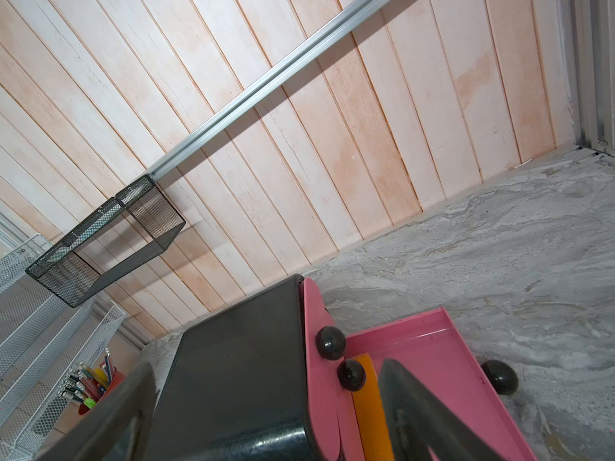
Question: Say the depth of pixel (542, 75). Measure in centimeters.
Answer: 50

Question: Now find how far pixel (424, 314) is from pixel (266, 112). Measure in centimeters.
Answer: 44

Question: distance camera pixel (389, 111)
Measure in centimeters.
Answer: 52

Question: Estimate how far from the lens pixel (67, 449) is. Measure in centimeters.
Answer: 5

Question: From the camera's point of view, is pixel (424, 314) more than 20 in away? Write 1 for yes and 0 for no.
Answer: 0

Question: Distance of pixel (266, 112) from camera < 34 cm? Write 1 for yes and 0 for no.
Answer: 0

